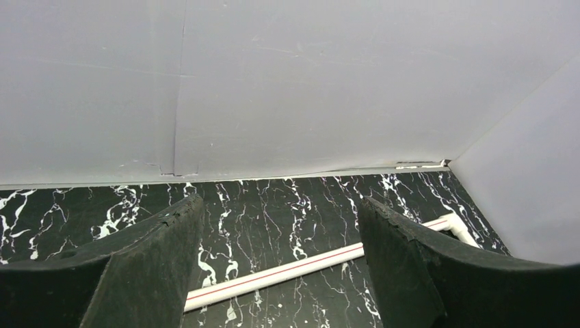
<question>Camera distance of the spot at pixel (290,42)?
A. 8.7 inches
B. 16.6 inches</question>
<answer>B</answer>
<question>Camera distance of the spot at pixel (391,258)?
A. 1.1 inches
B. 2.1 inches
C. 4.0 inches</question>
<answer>C</answer>
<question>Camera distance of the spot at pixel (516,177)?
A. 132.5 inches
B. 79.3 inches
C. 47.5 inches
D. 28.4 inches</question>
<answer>D</answer>
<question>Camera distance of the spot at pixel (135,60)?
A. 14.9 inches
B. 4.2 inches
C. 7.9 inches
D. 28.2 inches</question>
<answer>A</answer>
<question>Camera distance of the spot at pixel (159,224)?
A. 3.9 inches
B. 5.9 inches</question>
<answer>A</answer>
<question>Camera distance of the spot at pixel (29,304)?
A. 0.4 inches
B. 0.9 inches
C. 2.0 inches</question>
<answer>C</answer>
